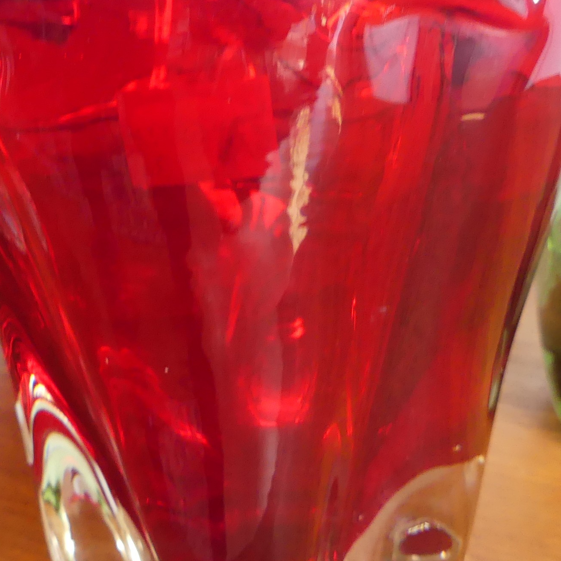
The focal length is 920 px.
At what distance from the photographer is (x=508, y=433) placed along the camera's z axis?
0.91 ft

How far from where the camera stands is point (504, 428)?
0.28 m

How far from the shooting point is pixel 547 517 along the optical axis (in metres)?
0.24

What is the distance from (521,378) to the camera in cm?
31

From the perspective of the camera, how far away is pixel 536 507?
9.5 inches

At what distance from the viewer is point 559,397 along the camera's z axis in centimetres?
28

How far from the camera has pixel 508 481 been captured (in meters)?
0.25

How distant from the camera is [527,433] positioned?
0.91 ft
